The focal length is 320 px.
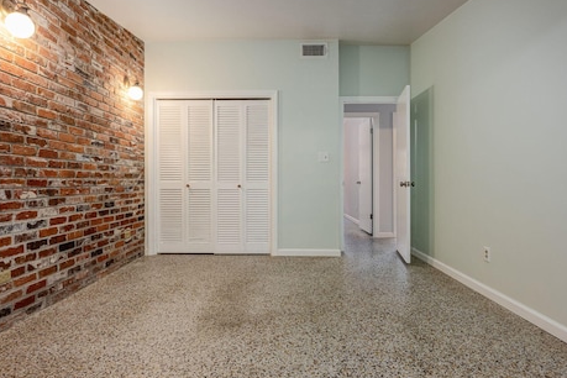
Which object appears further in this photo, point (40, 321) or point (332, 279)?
point (332, 279)

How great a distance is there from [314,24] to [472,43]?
1.43m

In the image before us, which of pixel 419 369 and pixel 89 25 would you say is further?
pixel 89 25

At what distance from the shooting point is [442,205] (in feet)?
10.3

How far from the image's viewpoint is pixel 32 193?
2088 millimetres

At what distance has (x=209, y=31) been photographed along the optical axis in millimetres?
3348

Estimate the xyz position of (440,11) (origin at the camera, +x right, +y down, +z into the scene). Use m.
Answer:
(1.43, -1.62, 2.97)

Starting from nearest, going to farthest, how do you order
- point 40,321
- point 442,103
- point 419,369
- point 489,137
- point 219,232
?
point 419,369 → point 40,321 → point 489,137 → point 442,103 → point 219,232

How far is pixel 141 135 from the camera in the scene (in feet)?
11.8

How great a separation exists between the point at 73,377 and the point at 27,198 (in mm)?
1252

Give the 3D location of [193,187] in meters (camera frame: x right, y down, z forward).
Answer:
(-1.08, -0.02, 3.75)

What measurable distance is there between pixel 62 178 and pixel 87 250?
0.66 metres

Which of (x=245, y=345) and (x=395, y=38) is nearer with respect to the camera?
(x=245, y=345)

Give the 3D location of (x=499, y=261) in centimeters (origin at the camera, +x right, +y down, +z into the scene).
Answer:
(158, 53, 239)

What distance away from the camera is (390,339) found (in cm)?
181

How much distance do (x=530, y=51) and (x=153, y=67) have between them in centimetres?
349

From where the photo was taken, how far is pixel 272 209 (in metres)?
3.71

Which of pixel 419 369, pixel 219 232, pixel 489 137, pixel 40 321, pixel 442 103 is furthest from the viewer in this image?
pixel 219 232

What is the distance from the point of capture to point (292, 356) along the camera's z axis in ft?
5.32

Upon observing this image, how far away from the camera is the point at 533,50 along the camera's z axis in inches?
82.7

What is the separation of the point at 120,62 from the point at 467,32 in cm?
323

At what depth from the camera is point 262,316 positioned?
2.09 meters

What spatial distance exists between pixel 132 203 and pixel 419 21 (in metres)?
3.46
